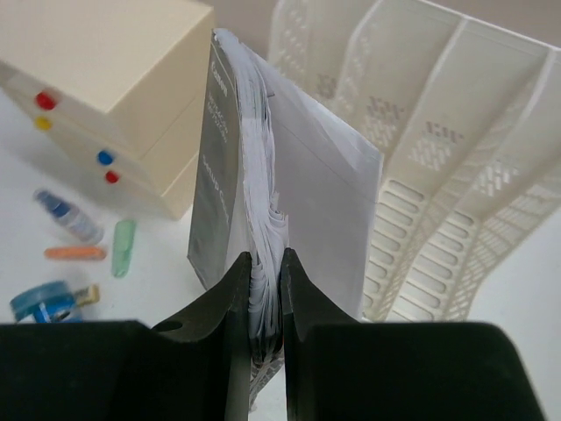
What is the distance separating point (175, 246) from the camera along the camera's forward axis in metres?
0.511

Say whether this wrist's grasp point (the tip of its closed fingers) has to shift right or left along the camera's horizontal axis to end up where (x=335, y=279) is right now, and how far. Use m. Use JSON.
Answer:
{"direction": "right", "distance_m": 0.036}

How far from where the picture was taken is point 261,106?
0.499ft

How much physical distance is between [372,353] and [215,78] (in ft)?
0.551

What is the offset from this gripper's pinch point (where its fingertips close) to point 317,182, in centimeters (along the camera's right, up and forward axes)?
(2.4, 3.6, 3.9)

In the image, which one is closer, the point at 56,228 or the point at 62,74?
the point at 62,74

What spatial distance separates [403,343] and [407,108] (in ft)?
1.465

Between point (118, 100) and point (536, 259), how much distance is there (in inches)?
22.94

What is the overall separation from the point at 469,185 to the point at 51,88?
44.9 centimetres

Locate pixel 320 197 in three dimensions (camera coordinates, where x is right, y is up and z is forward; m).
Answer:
(0.021, 0.008, 0.192)

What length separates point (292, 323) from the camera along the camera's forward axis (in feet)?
0.244

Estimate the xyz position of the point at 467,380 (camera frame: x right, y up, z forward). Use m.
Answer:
(0.016, -0.015, 0.030)

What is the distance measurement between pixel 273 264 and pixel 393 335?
90 millimetres

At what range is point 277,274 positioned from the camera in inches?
4.75

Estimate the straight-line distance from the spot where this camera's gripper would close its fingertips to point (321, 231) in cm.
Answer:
5.8

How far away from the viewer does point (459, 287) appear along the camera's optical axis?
0.460 metres

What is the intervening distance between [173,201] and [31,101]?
20.5 cm

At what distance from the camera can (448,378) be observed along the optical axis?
30mm

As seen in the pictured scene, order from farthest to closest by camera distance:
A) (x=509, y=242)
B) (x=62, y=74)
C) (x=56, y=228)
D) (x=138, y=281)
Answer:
(x=56, y=228) → (x=138, y=281) → (x=509, y=242) → (x=62, y=74)

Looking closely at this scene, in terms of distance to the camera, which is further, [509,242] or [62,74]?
[509,242]

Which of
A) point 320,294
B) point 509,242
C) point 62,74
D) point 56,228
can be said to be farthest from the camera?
point 56,228

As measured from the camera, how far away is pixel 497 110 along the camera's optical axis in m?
0.368

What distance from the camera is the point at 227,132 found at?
0.540 ft

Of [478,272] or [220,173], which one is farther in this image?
[478,272]

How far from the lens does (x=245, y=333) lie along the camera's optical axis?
10.0 centimetres

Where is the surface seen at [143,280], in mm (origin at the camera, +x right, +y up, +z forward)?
(-197, -95, 490)

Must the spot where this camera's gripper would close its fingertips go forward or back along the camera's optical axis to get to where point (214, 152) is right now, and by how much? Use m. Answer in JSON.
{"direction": "forward", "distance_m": 0.030}
